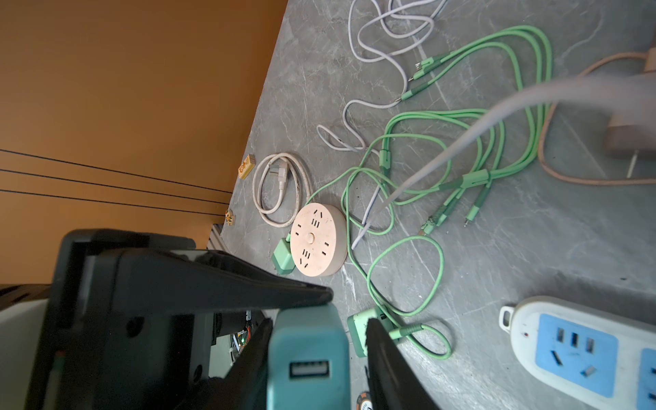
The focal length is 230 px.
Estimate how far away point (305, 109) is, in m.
0.445
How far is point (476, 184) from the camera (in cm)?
21.1
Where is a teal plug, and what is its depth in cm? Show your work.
Position in the image: (305, 330)
Endpoints: (268, 356), (348, 356)
Span in pixels = 348 - 268 = 80 px
True span ≈ 2.5 cm
Depth = focal length · true span / span in pixels = 230 · 2.5 / 80 = 7.2 cm
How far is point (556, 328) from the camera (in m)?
0.154
